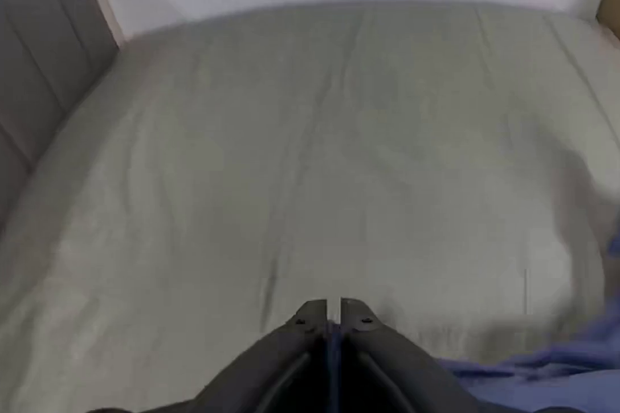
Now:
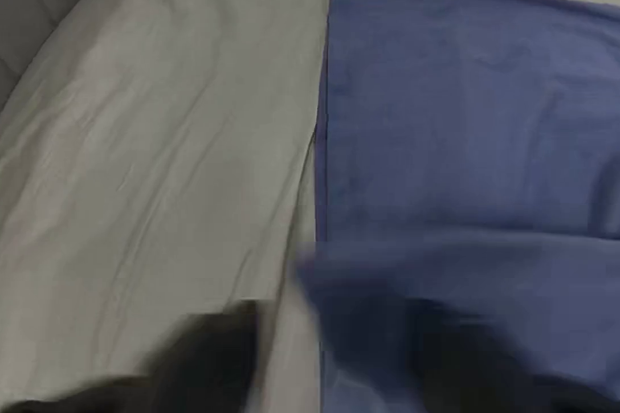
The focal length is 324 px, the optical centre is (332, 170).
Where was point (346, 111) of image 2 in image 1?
hidden
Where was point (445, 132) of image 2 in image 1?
hidden
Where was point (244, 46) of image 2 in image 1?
[191, 290]
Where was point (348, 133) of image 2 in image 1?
hidden
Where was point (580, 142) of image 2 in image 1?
hidden
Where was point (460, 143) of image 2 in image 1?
out of view
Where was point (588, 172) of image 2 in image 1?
out of view
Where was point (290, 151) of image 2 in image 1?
hidden
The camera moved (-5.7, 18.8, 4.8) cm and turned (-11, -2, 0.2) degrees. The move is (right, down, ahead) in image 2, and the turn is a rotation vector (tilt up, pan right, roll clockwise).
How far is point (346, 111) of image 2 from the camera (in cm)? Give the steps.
Same point in image 1: hidden, so can't triangulate
Depth ≈ 23.8 cm
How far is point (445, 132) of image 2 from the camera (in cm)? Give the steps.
Same point in image 1: hidden, so can't triangulate
Depth ≈ 22.1 cm
